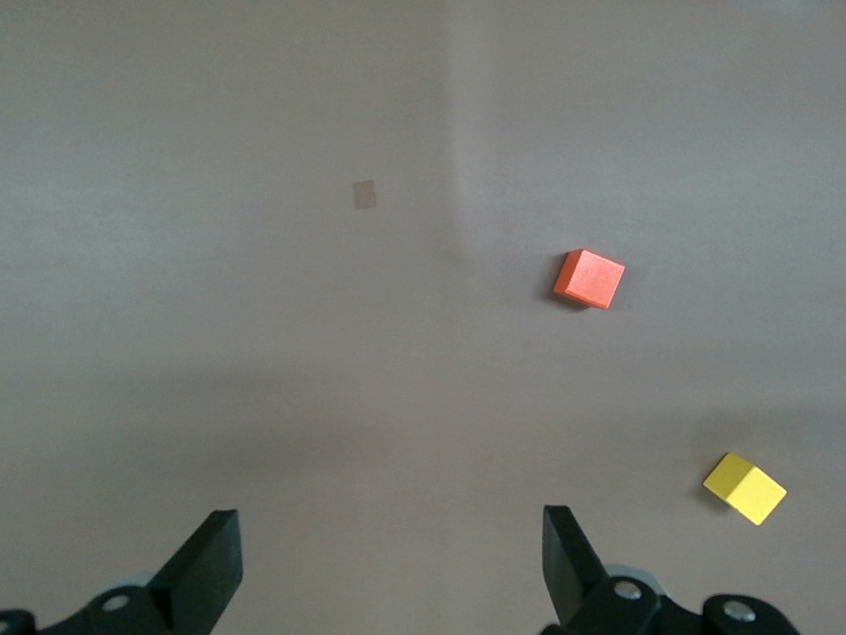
the orange-red cube seen at (588, 278), width
(in millimeters) Answer in JSON. -> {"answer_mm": 60}
How much distance separates the camera from the orange-red cube seen at (588, 278) (millimeters)? Answer in JSON. -> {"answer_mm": 528}
Please report the distance between the lens and the yellow cube seen at (735, 479). (in millimeters) Answer in JSON. -> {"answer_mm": 567}
